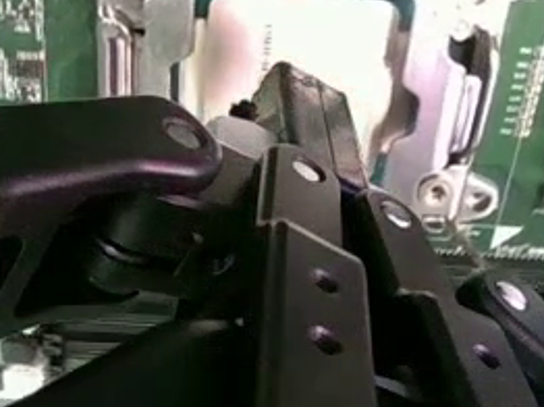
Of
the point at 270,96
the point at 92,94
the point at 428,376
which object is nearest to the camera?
the point at 428,376

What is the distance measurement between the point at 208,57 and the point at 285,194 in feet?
0.209

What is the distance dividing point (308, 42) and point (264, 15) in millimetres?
11

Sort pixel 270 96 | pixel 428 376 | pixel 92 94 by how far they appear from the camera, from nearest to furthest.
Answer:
1. pixel 428 376
2. pixel 270 96
3. pixel 92 94

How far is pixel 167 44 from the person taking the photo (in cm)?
16.8

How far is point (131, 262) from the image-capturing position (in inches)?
4.38

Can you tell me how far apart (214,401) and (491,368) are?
3.7 centimetres

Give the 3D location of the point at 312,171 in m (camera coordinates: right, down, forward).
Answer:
(0.006, -0.005, 0.129)

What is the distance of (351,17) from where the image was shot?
166mm

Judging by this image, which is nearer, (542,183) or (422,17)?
(422,17)

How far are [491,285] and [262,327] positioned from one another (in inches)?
2.08

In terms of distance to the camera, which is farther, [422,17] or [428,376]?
[422,17]

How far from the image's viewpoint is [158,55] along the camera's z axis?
6.68 inches

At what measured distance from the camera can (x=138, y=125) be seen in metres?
0.112

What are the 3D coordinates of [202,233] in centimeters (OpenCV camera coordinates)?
(-1.0, 0.4, 11.4)

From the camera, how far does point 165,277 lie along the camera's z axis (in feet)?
0.374

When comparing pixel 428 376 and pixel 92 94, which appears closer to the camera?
pixel 428 376

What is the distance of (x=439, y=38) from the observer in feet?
0.545

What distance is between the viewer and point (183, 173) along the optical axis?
109 millimetres

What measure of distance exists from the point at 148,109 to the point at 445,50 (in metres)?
0.073

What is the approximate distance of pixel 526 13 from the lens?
0.575 ft

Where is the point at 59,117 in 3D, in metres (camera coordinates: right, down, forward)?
(-0.028, -0.011, 0.105)
